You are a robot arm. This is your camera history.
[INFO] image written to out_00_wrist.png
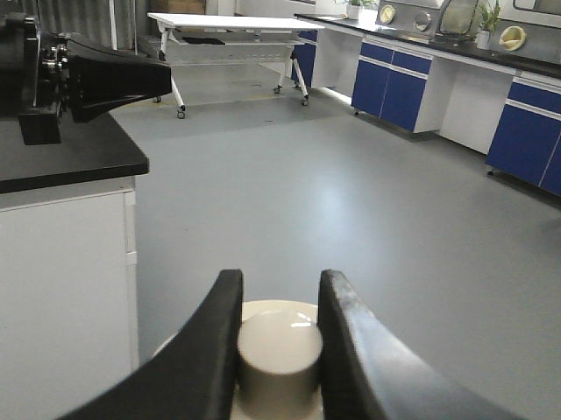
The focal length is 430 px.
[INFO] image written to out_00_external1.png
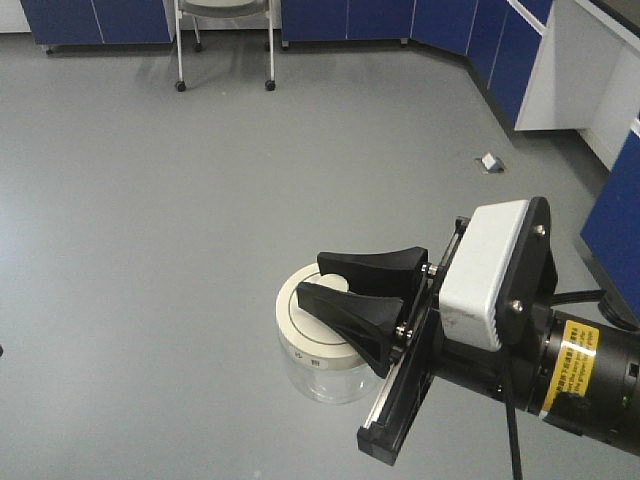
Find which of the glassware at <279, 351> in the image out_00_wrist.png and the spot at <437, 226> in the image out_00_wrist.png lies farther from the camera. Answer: the spot at <437, 226> in the image out_00_wrist.png
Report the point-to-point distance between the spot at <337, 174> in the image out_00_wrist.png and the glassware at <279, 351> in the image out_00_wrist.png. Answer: 2.77 m
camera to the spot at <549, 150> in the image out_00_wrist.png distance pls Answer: 2.65 m
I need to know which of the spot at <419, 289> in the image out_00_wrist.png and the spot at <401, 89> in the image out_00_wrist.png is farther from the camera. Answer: the spot at <401, 89> in the image out_00_wrist.png
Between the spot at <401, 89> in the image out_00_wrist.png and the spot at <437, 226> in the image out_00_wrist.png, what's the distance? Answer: 1.58 m
